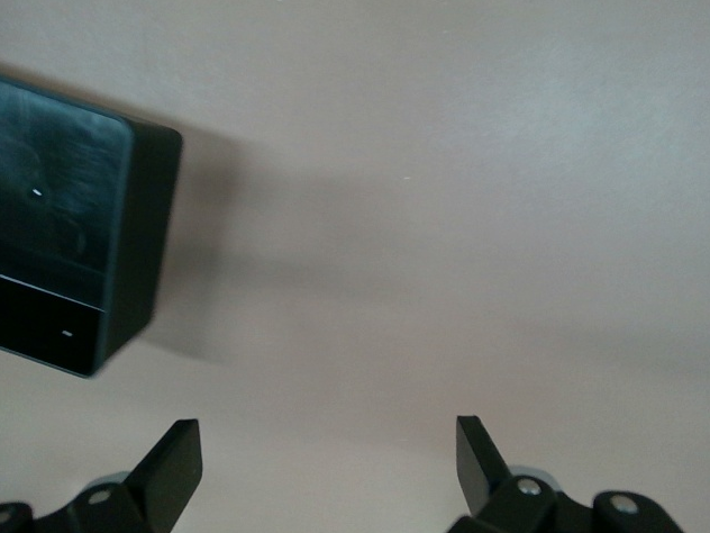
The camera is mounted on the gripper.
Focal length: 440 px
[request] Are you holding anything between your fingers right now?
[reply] No, nothing.
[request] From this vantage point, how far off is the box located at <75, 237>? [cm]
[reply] The camera sees the box located at <75, 237> at a depth of 45.6 centimetres.
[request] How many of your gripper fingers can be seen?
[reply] Two gripper fingers can be seen.
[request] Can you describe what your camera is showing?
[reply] A dark, box-shaped object with a glossy front sits at the left on a plain pale surface, with my two black gripper fingers at the bottom edge.
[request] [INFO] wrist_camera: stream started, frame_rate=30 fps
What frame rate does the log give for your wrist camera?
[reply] 30 fps
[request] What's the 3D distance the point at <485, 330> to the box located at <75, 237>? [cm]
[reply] Going straight from the point at <485, 330> to the box located at <75, 237> covers 43.9 centimetres.
